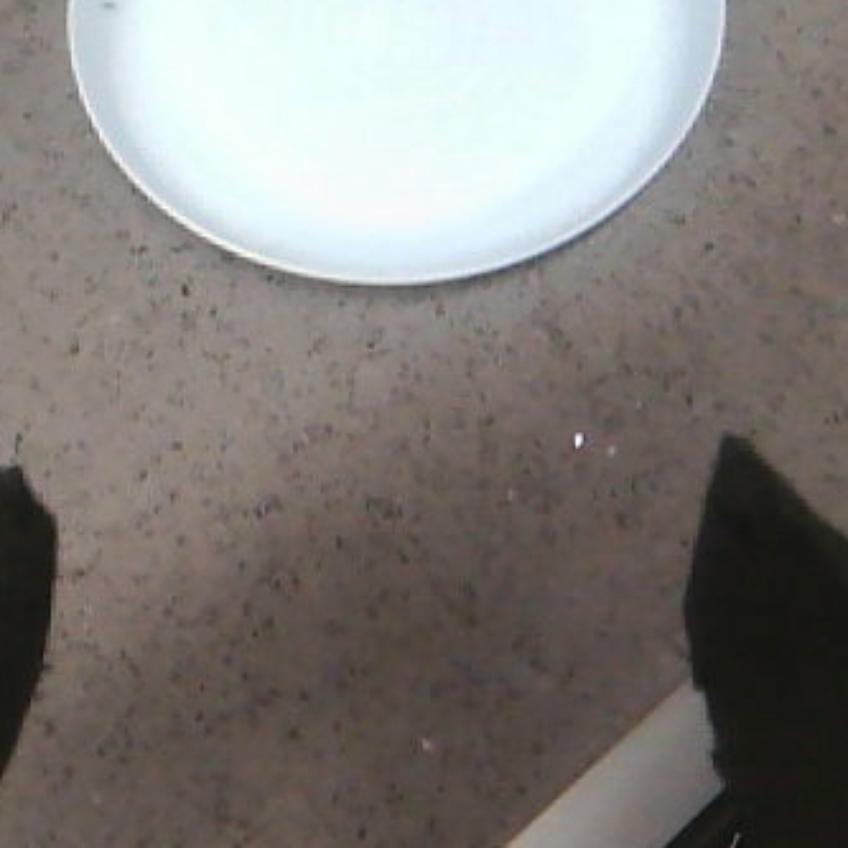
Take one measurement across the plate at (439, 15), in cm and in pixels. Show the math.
True size ≈ 18.1 cm
Edge pixels: (70, 15), (721, 15)
Apparent size = 721 - 70 = 651 px
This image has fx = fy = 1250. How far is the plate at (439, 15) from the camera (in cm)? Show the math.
Distance = focal length · true size / apparent size = 1250 · 18.1 / 651 = 34.8 cm
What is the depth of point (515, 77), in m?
0.356
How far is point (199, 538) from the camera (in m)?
0.310
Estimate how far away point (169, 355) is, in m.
0.330
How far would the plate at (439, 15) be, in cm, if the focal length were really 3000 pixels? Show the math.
Distance = focal length · true size / apparent size = 3000 · 18.1 / 651 = 83.4 cm
